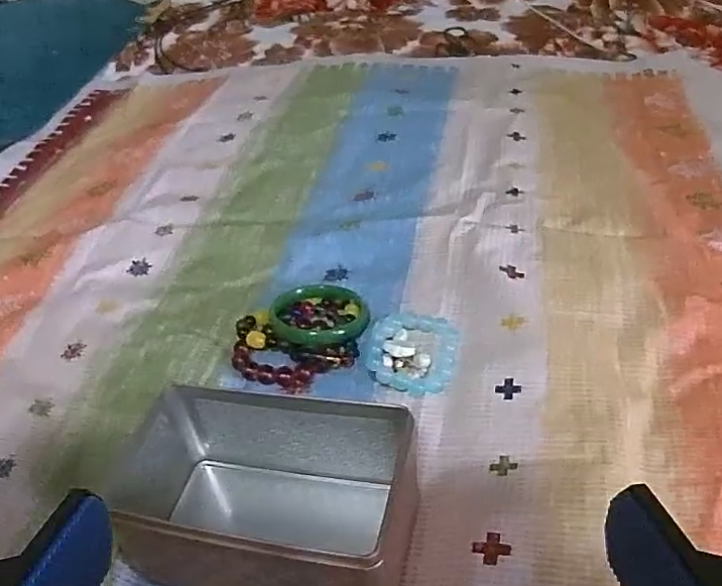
| the surface at (x=424, y=383) camera depth | 39.7 cm |
| the surface at (x=399, y=286) depth estimate | 47.8 cm |
| the surface at (x=264, y=382) depth from viewpoint | 42.2 cm |
| the surface at (x=237, y=181) camera range | 64.2 cm |
| shallower of the surface at (x=88, y=334) and the surface at (x=193, y=66) | the surface at (x=88, y=334) |
